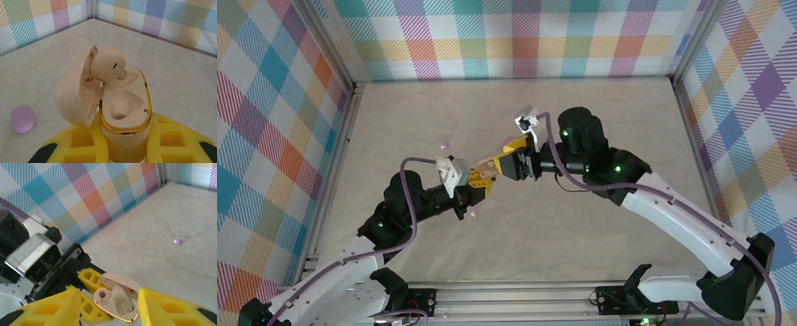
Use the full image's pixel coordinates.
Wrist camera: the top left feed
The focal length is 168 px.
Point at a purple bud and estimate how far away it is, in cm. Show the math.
Pixel: (22, 118)
Edge pixels: (19, 106), (25, 133)
Span in pixels = √((25 - 19)² + (133 - 106)²) = 28 px
True span ≈ 6.0 cm
Distance from the camera = focal length × true span / span in pixels = 168 × 6.0 / 28 = 36.0 cm
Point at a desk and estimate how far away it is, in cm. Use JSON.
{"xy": [197, 81], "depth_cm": 52.7}
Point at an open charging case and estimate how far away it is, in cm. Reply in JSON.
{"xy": [128, 105], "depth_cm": 7.3}
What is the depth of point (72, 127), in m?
0.072
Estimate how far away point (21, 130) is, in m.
0.329
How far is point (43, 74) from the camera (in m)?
0.492
